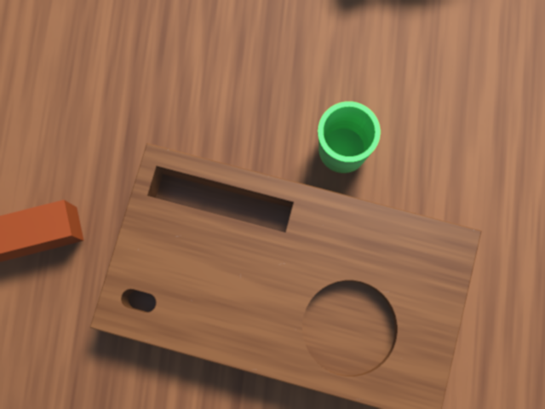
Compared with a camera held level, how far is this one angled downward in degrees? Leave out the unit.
80
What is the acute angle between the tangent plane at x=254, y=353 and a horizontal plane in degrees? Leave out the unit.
0
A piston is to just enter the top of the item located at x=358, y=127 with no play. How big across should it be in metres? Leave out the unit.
0.027
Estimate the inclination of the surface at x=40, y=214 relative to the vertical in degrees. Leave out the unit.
90
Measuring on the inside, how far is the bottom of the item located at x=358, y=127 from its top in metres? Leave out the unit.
0.035
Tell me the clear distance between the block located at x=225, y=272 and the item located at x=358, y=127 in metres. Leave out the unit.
0.015
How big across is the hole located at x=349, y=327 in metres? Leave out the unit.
0.048
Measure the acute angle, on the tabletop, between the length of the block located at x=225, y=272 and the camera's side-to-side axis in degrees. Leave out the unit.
15
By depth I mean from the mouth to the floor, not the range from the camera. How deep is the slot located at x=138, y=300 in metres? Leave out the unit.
0.018
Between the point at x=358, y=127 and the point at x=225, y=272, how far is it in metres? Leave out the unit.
0.108
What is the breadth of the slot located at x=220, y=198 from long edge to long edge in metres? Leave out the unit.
0.017
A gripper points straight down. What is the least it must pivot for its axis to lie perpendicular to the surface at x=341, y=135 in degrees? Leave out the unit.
0
